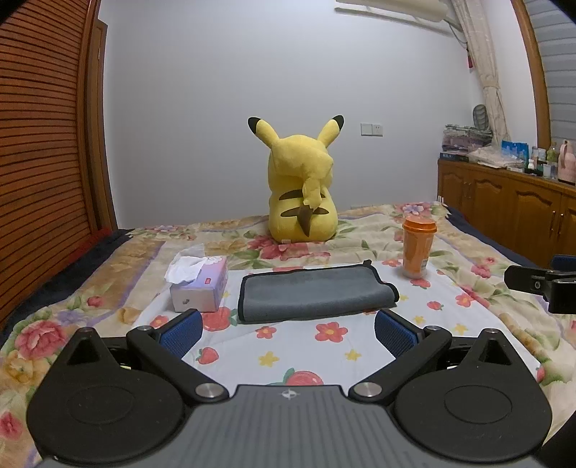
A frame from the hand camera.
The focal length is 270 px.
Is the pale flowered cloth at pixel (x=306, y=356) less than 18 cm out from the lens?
No.
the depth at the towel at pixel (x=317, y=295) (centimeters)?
51.2 cm.
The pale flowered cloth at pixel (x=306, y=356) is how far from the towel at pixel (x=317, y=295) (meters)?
0.157 m.
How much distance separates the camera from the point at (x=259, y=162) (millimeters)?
1752 mm.
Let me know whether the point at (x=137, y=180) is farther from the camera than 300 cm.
No.
